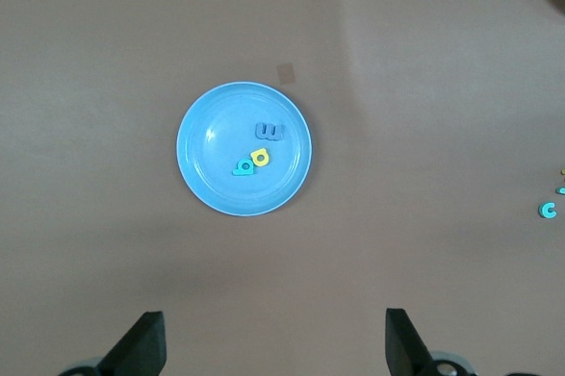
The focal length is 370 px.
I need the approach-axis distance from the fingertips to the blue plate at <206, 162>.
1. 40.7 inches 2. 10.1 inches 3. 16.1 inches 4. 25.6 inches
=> 3
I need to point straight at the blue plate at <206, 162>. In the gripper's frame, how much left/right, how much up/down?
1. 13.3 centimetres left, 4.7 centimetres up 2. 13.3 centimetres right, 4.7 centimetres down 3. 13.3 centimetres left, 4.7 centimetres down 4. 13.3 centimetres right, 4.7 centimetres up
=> 1
